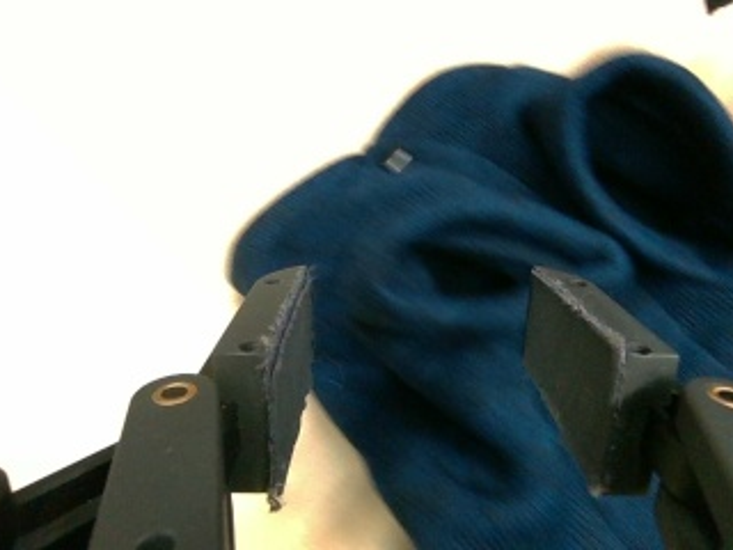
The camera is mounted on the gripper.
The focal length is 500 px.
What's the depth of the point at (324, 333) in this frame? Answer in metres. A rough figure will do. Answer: Depth: 0.18 metres.
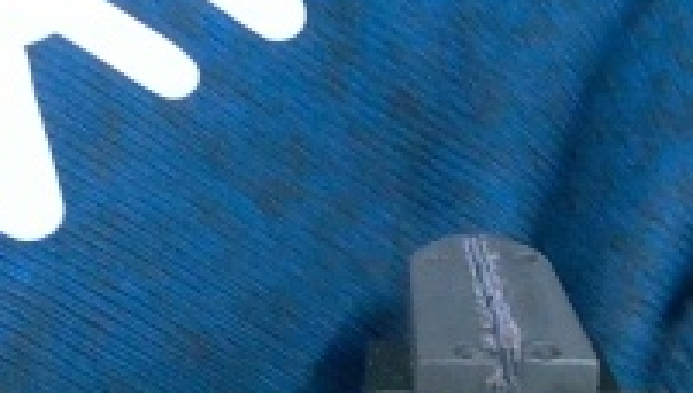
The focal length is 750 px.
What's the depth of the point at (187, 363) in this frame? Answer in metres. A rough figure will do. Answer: Depth: 0.12 metres.
